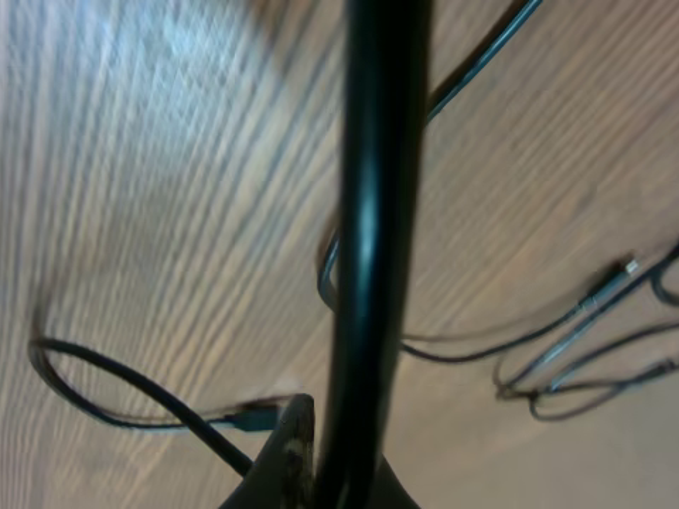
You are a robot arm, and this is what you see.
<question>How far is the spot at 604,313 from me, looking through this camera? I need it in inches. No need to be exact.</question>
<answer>12in</answer>
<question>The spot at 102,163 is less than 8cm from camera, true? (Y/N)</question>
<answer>N</answer>
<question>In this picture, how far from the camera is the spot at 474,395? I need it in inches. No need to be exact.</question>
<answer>14in</answer>
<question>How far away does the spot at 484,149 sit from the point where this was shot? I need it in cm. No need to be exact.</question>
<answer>17cm</answer>
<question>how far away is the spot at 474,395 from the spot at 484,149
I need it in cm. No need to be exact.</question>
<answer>25cm</answer>
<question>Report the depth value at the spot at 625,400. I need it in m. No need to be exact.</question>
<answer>0.42m</answer>
